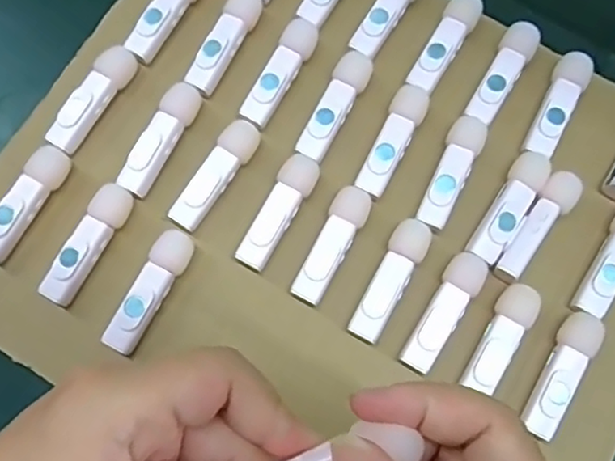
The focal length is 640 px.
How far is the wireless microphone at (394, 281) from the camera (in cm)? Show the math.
Edges: (421, 222), (356, 336)
Actual size across the view ~ 6.6 cm
Size in the image = sqrt((421 - 356)**2 + (336 - 222)**2) = 131 px
Depth = focal length * actual size / size in the image = 640 * 6.6 / 131 = 32.2 cm
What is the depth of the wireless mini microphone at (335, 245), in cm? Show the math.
Edges: (360, 189), (304, 301)
Actual size across the view ~ 6.4 cm
Size in the image = sqrt((360 - 304)**2 + (301 - 189)**2) = 125 px
Depth = focal length * actual size / size in the image = 640 * 6.4 / 125 = 32.8 cm
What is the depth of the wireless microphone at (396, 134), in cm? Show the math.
Edges: (419, 87), (366, 192)
Actual size across the view ~ 6.2 cm
Size in the image = sqrt((419 - 366)**2 + (192 - 87)**2) = 118 px
Depth = focal length * actual size / size in the image = 640 * 6.2 / 118 = 33.6 cm
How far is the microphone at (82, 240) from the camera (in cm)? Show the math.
Edges: (124, 188), (51, 301)
Actual size across the view ~ 6.8 cm
Size in the image = sqrt((124 - 51)**2 + (301 - 188)**2) = 135 px
Depth = focal length * actual size / size in the image = 640 * 6.8 / 135 = 32.2 cm
